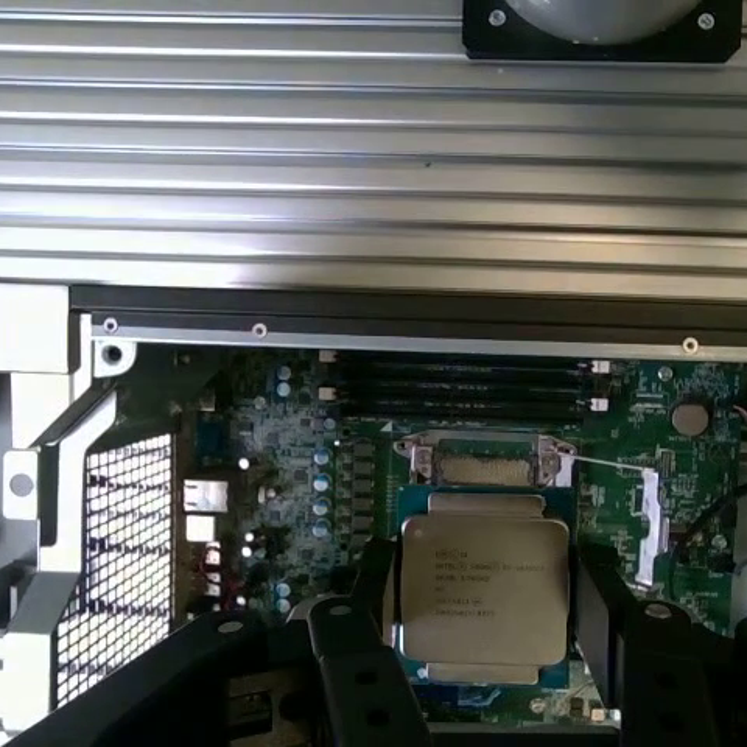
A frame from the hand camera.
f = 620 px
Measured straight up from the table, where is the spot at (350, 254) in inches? It's 0.0in up.
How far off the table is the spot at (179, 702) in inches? Its height is 11.1in.
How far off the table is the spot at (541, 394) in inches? It's 0.7in up.
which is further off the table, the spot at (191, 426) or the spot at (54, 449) The spot at (54, 449) is higher.
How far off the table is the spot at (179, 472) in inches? Its height is 1.7in.
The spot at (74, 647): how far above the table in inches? Its height is 5.7in.
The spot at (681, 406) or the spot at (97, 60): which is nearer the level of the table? The spot at (97, 60) is lower.
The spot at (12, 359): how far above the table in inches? Its height is 6.5in.
